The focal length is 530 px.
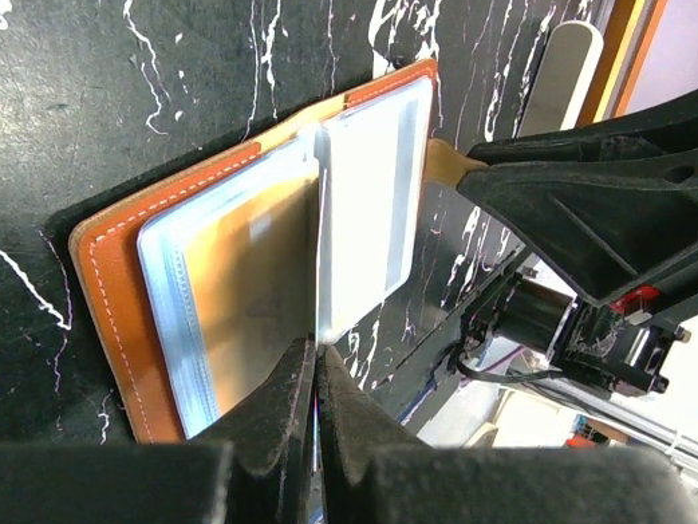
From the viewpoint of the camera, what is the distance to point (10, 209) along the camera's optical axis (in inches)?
3.83

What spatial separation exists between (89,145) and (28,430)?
6.9 cm

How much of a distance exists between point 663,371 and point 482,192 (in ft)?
1.07

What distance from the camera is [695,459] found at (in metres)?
0.74

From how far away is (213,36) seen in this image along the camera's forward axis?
124mm

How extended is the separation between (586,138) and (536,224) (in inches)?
1.53

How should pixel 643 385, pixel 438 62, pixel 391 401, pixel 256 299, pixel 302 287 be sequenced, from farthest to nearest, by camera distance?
1. pixel 643 385
2. pixel 391 401
3. pixel 438 62
4. pixel 302 287
5. pixel 256 299

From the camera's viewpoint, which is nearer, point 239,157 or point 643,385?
point 239,157

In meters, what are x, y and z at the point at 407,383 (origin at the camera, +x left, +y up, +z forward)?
(-0.043, -0.089, 0.383)

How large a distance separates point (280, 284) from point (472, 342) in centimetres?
34.3

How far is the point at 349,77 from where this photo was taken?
0.582 feet

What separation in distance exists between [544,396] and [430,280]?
0.58m

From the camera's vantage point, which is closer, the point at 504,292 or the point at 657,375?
the point at 657,375

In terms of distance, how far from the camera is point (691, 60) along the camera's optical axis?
594 millimetres

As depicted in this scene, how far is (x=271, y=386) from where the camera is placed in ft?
0.34

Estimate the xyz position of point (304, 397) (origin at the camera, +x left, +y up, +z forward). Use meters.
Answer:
(0.009, -0.027, 0.104)

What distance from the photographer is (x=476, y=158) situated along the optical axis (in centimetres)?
23.7

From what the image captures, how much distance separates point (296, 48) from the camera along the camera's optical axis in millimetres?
151

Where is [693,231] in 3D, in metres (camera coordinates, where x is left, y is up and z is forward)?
(-0.127, 0.011, 0.199)

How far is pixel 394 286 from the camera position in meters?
0.24

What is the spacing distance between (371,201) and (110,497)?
17.0 cm

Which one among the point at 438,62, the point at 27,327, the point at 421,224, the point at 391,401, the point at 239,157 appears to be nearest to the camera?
the point at 27,327
